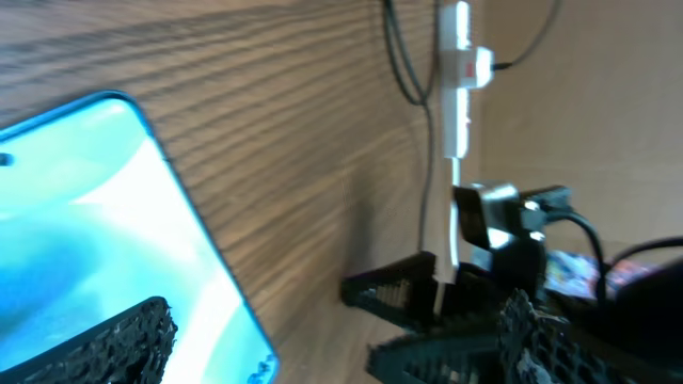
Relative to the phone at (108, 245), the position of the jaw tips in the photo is lower.
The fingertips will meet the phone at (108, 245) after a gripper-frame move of 7 cm left, 1 cm up and 2 cm forward.
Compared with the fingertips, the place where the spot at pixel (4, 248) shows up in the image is higher.
